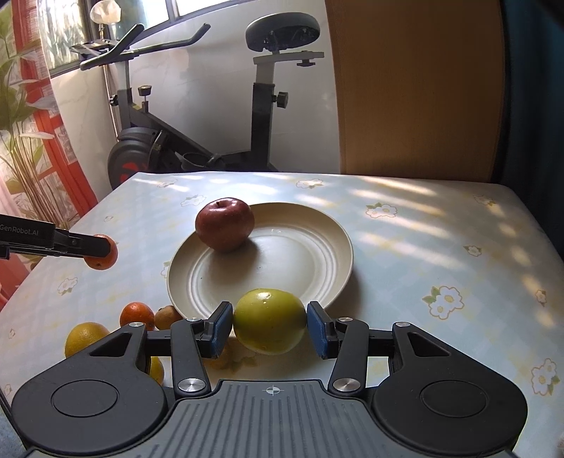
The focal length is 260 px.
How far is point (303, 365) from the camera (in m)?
0.20
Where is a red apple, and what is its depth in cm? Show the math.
Position in the image: (226, 221)
Opposite edges: (204, 243), (245, 203)
Size in the image = √((245 − 204)² + (243 − 203)²) = 57 px
Physical size ≈ 6.6 cm
Distance from the camera = focal length × physical size / size in the image = 260 × 6.6 / 57 = 30.1 cm
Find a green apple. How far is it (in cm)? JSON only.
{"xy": [269, 319], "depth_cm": 13.7}
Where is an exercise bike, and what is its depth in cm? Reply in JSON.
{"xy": [149, 145], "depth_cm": 91.6}
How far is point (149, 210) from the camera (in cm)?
45.4
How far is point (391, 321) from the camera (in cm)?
21.6
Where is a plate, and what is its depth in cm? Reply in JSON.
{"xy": [296, 250], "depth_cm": 30.2}
